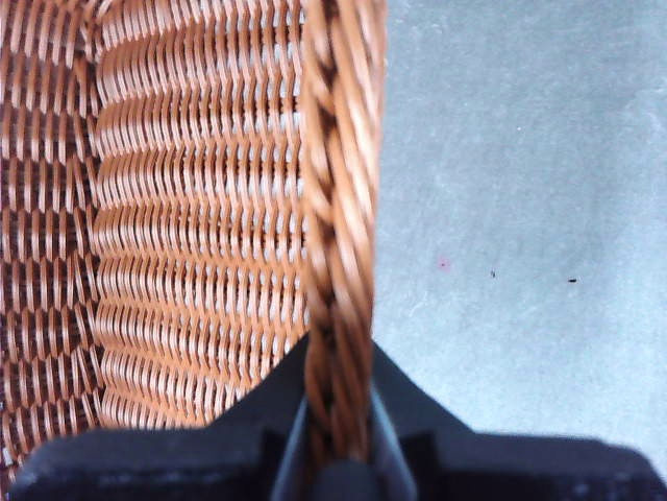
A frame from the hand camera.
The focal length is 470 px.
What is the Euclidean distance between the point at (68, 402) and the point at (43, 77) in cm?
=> about 15.7 centimetres
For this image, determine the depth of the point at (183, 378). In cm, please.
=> about 20.4 centimetres
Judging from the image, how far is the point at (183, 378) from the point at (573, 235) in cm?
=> about 27.6 centimetres
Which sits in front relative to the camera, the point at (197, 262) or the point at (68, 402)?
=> the point at (197, 262)
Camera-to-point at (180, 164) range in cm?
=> about 20.5 centimetres
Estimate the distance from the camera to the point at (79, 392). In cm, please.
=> about 23.4 centimetres
